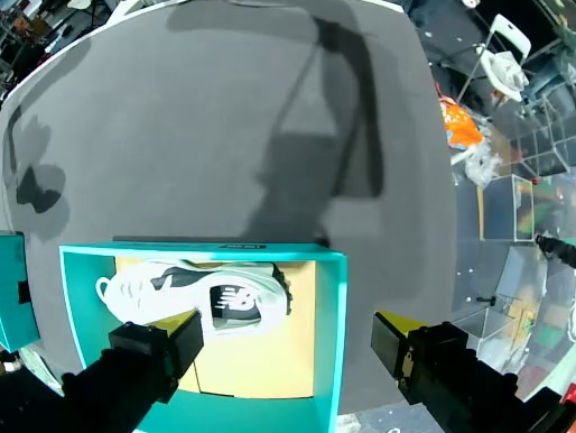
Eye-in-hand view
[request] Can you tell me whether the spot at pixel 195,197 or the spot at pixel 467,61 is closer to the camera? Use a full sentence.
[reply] Of the spot at pixel 195,197 and the spot at pixel 467,61, the camera is closer to the spot at pixel 195,197.
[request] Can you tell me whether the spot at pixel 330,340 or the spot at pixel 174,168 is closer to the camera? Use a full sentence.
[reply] Of the spot at pixel 330,340 and the spot at pixel 174,168, the camera is closer to the spot at pixel 330,340.
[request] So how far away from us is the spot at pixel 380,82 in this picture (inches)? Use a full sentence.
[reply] From the lens, the spot at pixel 380,82 is about 15.3 inches away.
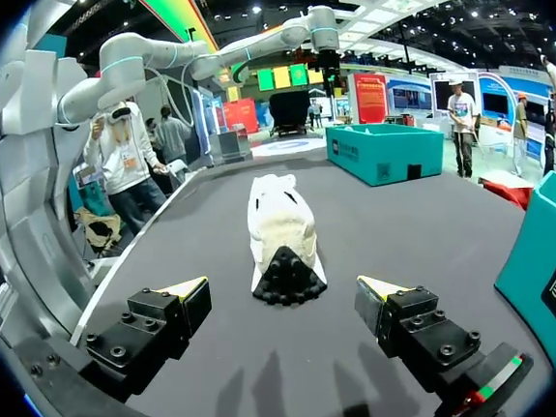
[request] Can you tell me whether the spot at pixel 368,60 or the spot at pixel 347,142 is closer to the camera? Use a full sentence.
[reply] Of the spot at pixel 368,60 and the spot at pixel 347,142, the camera is closer to the spot at pixel 347,142.
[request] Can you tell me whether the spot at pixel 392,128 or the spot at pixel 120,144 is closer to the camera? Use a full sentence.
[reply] Of the spot at pixel 392,128 and the spot at pixel 120,144, the camera is closer to the spot at pixel 392,128.
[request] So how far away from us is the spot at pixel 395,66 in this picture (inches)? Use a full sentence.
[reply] From the lens, the spot at pixel 395,66 is about 198.7 inches away.
